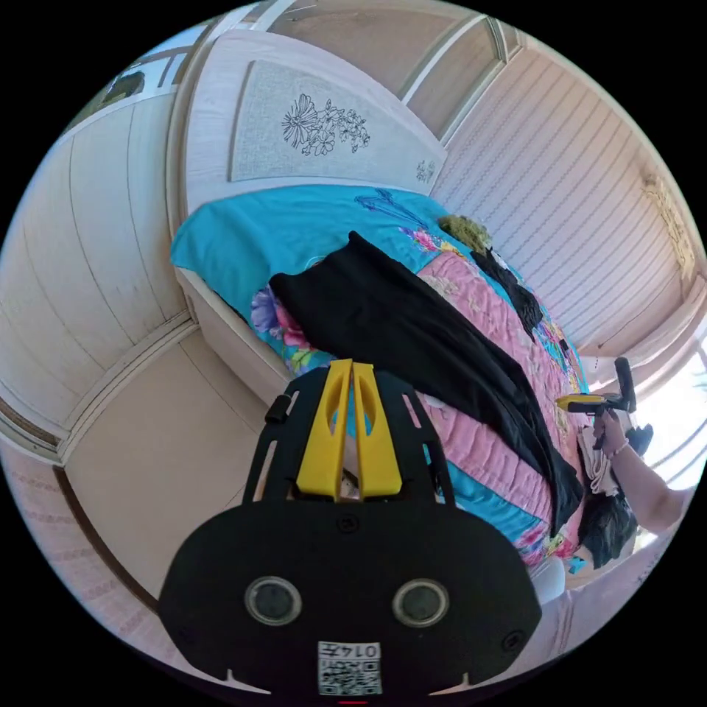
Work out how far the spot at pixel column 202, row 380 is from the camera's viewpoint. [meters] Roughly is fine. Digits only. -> 0.74
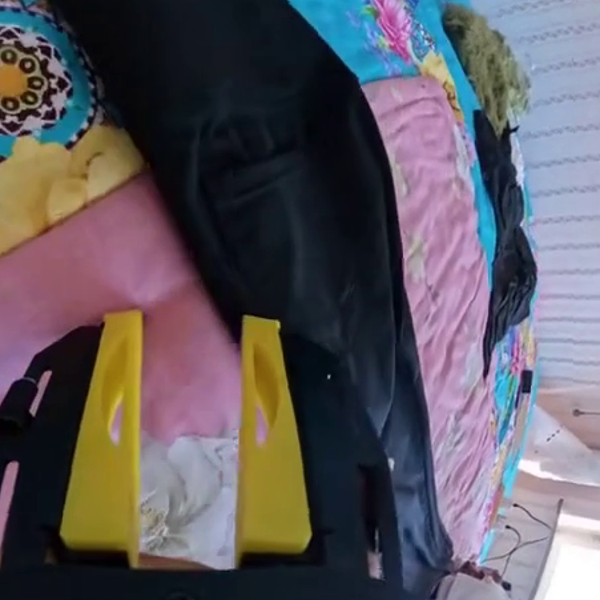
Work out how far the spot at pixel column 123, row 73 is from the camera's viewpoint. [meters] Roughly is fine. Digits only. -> 0.16
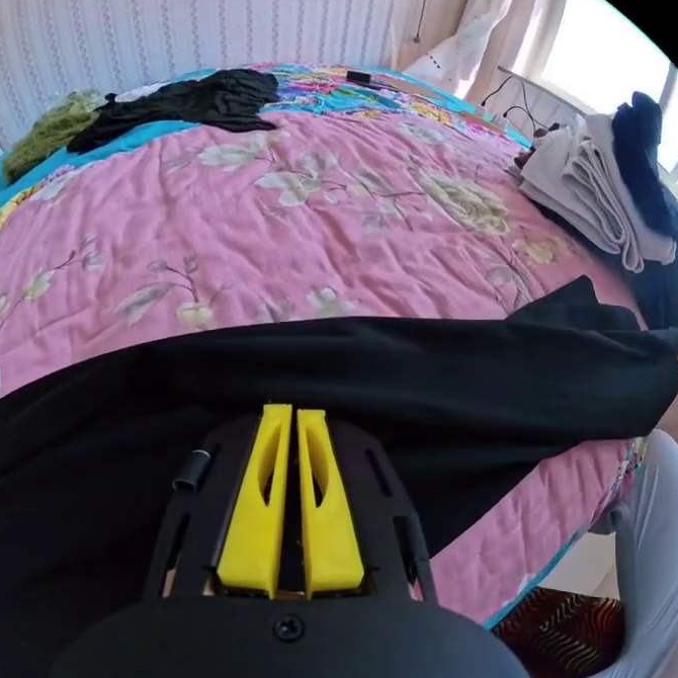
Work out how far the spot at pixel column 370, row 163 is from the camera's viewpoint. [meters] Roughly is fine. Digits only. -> 0.46
